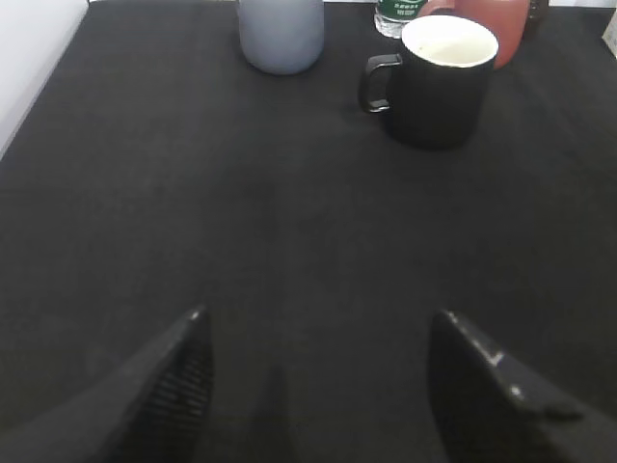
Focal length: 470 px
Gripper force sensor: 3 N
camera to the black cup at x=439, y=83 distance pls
0.393 m, roughly.
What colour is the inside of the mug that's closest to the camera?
Creamy white
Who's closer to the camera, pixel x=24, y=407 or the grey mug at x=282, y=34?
Going with pixel x=24, y=407.
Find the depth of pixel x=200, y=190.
The camera is 0.391 m from pixel x=200, y=190.
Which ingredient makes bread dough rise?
Yeast
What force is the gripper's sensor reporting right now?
The gripper's force sensor reads 3 N.
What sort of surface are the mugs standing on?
A flat, dark surface
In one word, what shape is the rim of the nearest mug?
Round
